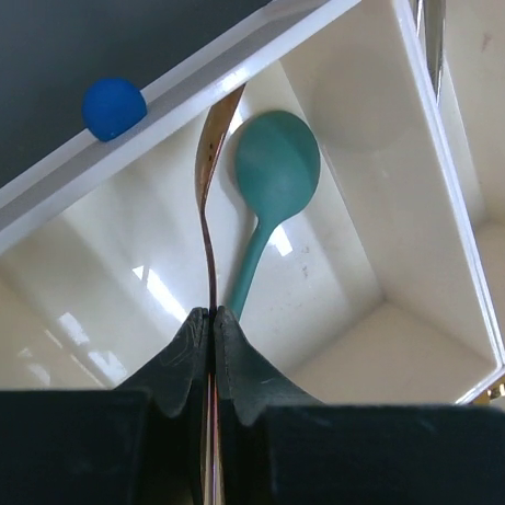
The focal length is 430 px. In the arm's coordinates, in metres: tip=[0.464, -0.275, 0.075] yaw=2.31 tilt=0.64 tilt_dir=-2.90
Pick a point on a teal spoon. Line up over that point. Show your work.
Teal spoon: at (275, 164)
Spot straight below the gripper: (178, 275)
Offset right in the image ≈ 0.039 m
Offset up in the image ≈ 0.049 m
Image right, in the arm's axes = (cos(yaw), sin(yaw)) = (cos(2.31), sin(2.31)) = (-0.674, 0.739)
Image up, in the arm's axes = (-sin(yaw), cos(yaw)) = (-0.739, -0.674)
Move = offset right · image right + offset up · image up = 0.039 · (-0.674, 0.739) + 0.049 · (-0.739, -0.674) = (-0.062, -0.004) m
Goal = tip + move = (0.464, -0.275) + (-0.062, -0.004) = (0.402, -0.279) m
Length of the move = √((-0.062)² + (-0.004)²) = 0.062 m
Already lined up (within 0.02 m)? 0.062 ≥ 0.02, so no
